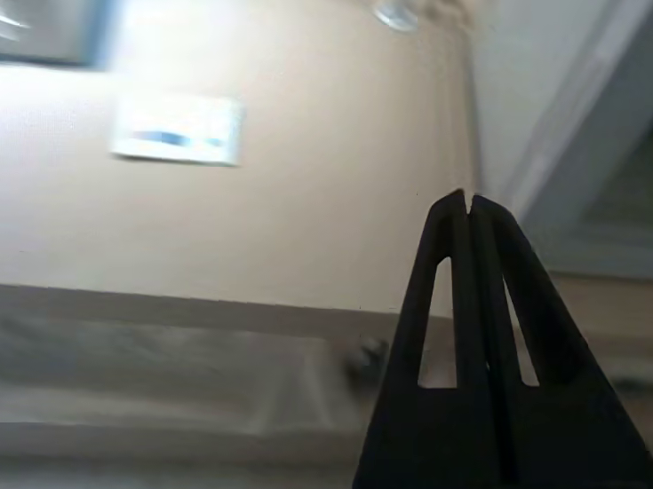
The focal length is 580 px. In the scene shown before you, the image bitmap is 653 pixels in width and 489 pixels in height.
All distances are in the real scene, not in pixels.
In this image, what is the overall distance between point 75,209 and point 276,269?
0.700ft

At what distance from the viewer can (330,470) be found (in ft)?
4.262

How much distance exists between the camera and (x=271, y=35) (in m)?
0.812

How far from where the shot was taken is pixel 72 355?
99.1cm

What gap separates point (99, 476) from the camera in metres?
1.307

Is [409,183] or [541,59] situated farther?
[409,183]

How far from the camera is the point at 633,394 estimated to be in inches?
41.91

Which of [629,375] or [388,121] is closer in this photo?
[388,121]

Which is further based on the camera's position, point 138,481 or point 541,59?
point 138,481

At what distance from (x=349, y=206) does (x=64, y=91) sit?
0.359 m

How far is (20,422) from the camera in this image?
102.0 centimetres

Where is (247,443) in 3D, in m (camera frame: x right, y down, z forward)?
(-0.139, 0.362, 1.088)

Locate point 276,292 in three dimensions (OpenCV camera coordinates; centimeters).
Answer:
(-4.8, 4.9, 60.5)

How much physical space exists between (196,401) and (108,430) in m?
0.153

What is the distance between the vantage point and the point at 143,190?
0.658 m

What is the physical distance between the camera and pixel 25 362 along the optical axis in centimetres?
100.7

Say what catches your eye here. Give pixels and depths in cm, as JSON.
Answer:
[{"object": "counter", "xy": [160, 221], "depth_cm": 63.9}]

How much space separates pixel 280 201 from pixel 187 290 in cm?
14.2
